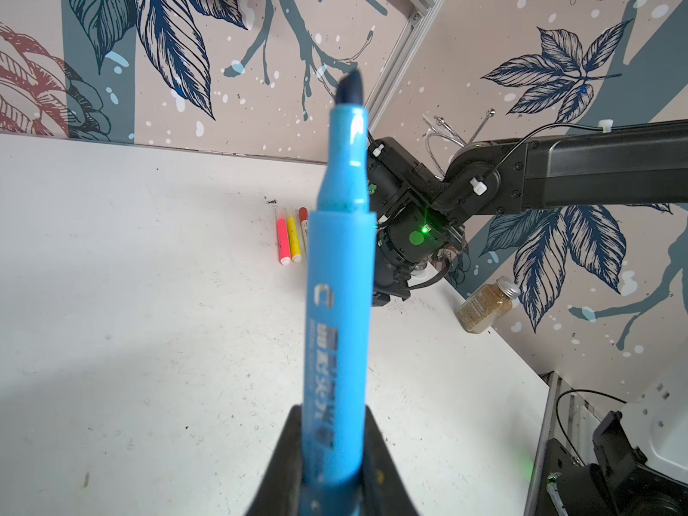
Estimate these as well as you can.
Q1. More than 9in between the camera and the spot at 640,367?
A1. Yes.

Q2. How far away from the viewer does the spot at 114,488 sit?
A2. 7.9in.

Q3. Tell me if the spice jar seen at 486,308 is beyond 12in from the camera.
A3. Yes.

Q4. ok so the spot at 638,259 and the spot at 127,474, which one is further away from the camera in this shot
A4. The spot at 638,259.

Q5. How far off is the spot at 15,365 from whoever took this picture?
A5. 8.4in.

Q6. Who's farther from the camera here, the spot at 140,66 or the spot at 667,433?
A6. The spot at 140,66.

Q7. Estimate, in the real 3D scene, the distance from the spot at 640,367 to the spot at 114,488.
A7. 31.9in.

